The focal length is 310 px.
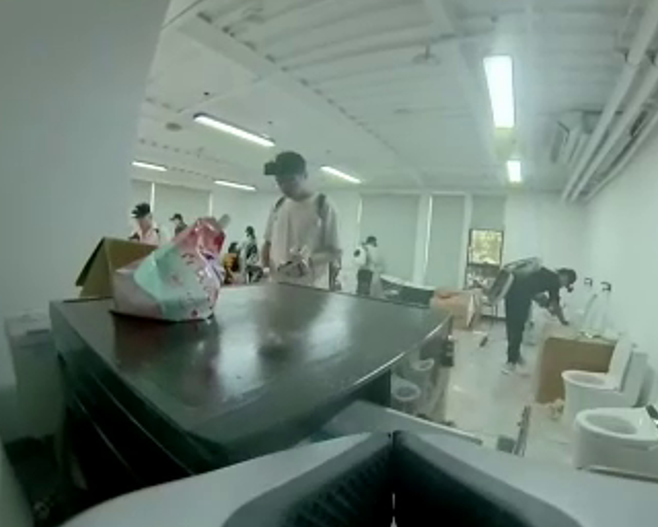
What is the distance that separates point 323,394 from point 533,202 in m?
5.26

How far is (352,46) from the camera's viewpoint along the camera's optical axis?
2374mm

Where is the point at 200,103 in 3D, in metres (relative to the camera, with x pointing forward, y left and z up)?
(3.689, 1.657, 1.989)

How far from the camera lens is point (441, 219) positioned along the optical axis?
4727 millimetres

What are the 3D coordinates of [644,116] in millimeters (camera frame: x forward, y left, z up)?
(1827, -2802, 1443)

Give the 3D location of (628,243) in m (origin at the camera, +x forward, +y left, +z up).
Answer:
(2.401, -3.161, 0.261)

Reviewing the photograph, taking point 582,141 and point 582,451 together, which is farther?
point 582,141

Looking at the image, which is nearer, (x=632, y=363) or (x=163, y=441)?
(x=163, y=441)

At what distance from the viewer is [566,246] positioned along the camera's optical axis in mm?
3993

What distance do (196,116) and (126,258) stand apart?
3167mm

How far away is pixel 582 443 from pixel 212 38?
3.87 metres

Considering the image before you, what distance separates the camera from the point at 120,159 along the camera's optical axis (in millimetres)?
1447

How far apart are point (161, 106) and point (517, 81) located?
418.8 centimetres

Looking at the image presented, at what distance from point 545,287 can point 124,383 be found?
364.2 cm

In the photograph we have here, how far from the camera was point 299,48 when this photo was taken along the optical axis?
2509 mm

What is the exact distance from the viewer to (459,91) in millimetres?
2801

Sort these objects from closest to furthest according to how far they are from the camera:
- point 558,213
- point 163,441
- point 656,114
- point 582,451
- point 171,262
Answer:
point 163,441 < point 171,262 < point 582,451 < point 656,114 < point 558,213

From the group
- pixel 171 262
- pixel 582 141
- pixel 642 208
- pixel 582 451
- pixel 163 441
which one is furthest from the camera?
pixel 582 141

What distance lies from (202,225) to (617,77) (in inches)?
128.48

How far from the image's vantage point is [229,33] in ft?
7.65

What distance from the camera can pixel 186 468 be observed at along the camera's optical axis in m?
0.20

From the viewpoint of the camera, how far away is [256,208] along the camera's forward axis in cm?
506.3
